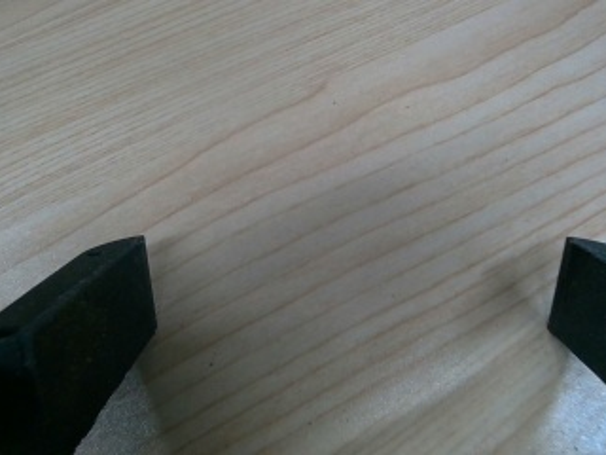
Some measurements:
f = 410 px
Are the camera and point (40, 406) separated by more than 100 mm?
No.
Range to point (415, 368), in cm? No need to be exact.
11 cm.
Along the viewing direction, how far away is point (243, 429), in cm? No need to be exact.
10 cm.
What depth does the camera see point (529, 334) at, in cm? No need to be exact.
11 cm.
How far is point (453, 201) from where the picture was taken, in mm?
127 mm.
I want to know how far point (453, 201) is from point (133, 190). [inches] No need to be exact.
4 in.
